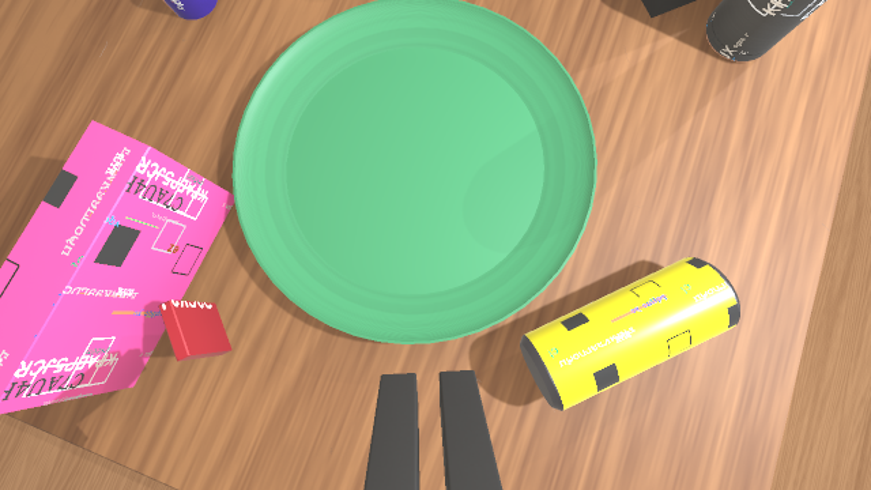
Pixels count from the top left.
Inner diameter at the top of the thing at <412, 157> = 27.0 centimeters
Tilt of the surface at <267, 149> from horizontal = 20 deg
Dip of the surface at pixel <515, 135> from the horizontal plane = 0 deg
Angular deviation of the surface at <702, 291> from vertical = 77 deg
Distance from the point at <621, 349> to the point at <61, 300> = 31.8 centimeters
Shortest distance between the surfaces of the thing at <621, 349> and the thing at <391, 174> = 1.6 centimeters
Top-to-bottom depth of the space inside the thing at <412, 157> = 1.5 centimeters
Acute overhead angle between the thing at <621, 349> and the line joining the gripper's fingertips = 22 deg
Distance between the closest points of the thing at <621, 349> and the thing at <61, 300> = 24.3 centimeters
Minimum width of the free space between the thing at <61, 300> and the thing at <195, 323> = 2.0 centimeters
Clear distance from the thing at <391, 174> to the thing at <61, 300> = 0.7 centimeters
